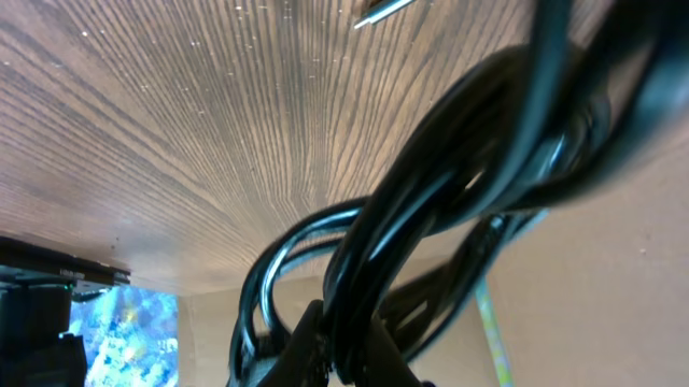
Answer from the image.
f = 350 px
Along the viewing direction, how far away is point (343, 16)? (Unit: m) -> Around 0.158 meters
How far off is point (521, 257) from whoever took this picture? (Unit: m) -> Around 0.760 meters
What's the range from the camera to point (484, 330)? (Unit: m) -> Around 0.947 meters
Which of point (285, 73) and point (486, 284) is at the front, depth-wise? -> Point (285, 73)
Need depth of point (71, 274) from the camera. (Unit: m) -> Around 0.409 meters
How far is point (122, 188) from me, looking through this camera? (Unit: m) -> Around 0.280 meters
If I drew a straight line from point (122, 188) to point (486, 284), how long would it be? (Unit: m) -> Around 0.893 meters
